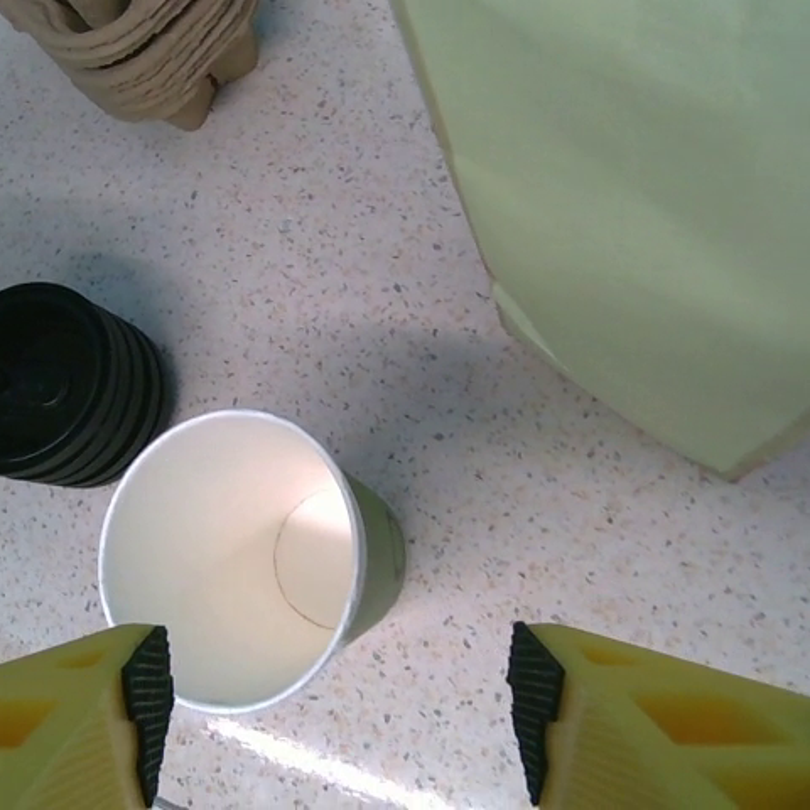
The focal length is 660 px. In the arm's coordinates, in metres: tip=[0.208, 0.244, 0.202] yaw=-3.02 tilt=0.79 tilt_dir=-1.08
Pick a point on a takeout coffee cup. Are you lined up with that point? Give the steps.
Takeout coffee cup: at (230, 583)
Going straight down, the gripper lands at: (502, 612)
Offset right in the image ≈ -0.102 m
Offset up in the image ≈ 0.012 m
Image right, in the arm's axes = (cos(yaw), sin(yaw)) = (cos(-3.02), sin(-3.02)) = (-0.993, -0.121)
Image up, in the arm's axes = (-sin(yaw), cos(yaw)) = (0.121, -0.993)
Move = offset right × image right + offset up × image up = -0.102 × (-0.993, -0.121) + 0.012 × (0.121, -0.993) = (0.103, 0.000) m
New position = tip + move = (0.208, 0.244) + (0.103, 0.000) = (0.311, 0.244) m
Distance to move = √(0.103² + 0.000²) = 0.103 m
Lined up (within 0.02 m)? 0.103 ≥ 0.02, so no
